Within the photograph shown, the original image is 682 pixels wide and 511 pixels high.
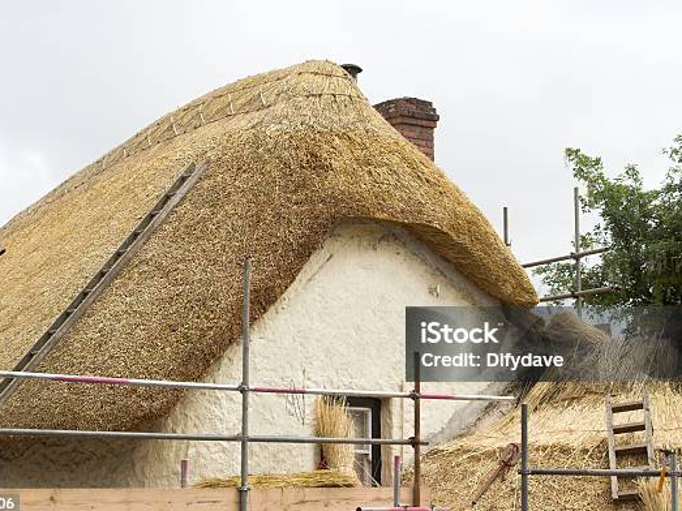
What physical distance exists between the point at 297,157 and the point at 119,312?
228 centimetres

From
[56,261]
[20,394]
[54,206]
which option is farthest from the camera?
[54,206]

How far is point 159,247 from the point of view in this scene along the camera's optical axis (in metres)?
11.2

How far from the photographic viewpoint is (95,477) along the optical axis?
438 inches

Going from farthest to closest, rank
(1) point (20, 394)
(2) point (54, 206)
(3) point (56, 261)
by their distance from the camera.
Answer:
(2) point (54, 206) > (3) point (56, 261) > (1) point (20, 394)

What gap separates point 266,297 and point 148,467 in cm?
175

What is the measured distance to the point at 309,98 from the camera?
1261cm

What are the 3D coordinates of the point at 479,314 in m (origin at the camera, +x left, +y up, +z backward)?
(-1.37, -0.59, -13.09)

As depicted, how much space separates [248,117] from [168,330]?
10.2ft

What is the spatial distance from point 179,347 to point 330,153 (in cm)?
244

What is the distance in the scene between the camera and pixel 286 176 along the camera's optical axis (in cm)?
1176

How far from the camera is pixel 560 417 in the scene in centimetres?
1233

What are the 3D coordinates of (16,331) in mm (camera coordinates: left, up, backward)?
(2822, -663, -11430)

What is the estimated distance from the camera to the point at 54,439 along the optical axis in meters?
11.2

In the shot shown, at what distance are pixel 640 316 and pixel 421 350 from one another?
461 centimetres

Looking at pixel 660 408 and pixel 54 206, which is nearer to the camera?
pixel 660 408

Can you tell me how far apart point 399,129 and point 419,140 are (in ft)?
0.85

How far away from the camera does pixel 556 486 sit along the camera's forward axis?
11072 millimetres

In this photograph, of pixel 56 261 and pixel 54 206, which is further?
pixel 54 206

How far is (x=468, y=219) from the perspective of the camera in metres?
12.6

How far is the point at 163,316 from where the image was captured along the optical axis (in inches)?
423

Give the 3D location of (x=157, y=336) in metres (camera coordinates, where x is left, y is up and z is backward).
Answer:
(1.48, -0.66, -10.62)
